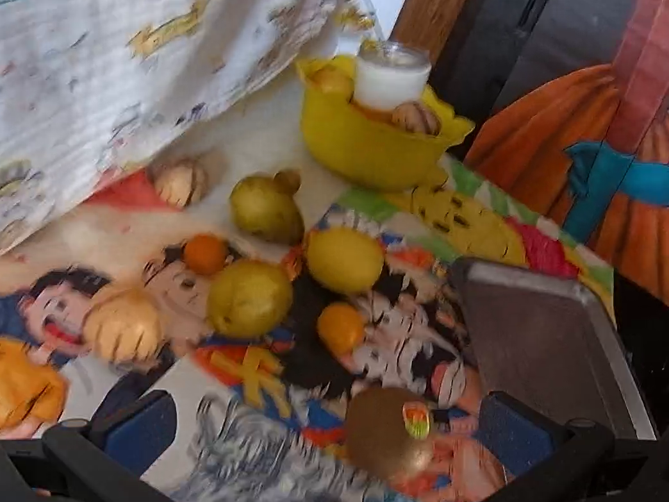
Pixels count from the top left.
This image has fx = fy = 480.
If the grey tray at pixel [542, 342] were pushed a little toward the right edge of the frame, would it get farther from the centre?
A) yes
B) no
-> A)
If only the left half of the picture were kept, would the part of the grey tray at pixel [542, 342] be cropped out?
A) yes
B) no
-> A)
